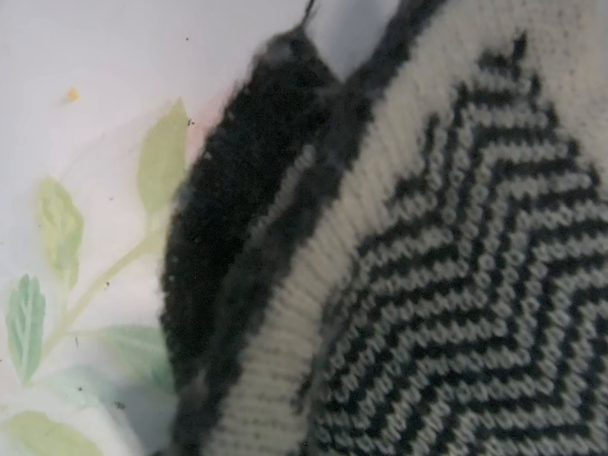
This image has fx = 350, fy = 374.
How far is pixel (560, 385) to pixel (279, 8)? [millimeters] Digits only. 127
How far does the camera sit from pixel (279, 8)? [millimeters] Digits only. 108
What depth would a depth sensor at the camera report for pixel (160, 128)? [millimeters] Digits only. 120
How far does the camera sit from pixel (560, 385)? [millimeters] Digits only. 98
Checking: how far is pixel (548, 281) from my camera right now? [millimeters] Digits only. 97
